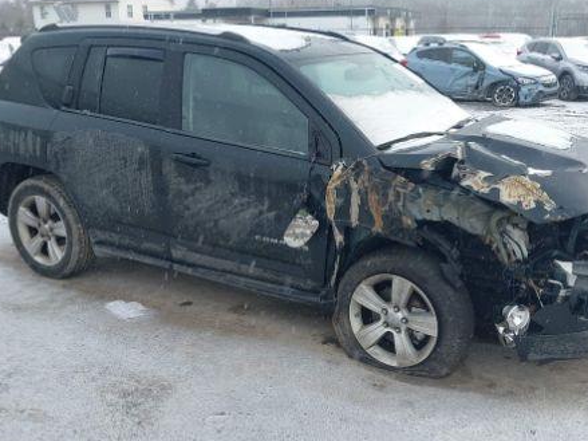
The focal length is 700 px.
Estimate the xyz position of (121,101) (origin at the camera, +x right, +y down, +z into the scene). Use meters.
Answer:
(-1.12, -0.77, 4.65)

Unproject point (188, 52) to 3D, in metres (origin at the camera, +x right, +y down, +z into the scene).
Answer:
(-0.65, -1.03, 4.38)

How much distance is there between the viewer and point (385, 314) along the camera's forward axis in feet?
12.5

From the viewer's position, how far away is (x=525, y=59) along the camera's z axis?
19608 millimetres

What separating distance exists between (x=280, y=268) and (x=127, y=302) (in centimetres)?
134

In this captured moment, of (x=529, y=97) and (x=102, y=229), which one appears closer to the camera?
(x=102, y=229)

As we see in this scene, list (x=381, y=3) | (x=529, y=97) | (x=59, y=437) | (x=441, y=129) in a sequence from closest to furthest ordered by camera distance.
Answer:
(x=59, y=437) → (x=441, y=129) → (x=529, y=97) → (x=381, y=3)

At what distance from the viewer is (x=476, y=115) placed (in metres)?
4.89

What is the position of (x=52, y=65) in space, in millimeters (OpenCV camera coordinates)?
(-1685, -1086, 5023)

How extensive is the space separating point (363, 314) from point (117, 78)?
7.40 feet

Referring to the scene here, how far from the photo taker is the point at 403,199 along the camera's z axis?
3611 millimetres

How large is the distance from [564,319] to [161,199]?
250cm

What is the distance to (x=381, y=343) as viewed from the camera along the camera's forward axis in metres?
3.92

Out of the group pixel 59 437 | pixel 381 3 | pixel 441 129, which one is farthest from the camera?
pixel 381 3

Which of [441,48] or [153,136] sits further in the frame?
[441,48]

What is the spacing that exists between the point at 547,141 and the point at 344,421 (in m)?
1.95

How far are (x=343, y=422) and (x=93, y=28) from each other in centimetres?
318

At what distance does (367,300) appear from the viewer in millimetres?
3839

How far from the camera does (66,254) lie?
5.11 meters

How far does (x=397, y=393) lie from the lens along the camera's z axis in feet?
12.0

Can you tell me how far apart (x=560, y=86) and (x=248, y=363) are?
54.6 feet

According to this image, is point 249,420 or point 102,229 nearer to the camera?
point 249,420

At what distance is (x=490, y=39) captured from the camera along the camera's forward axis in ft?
91.1
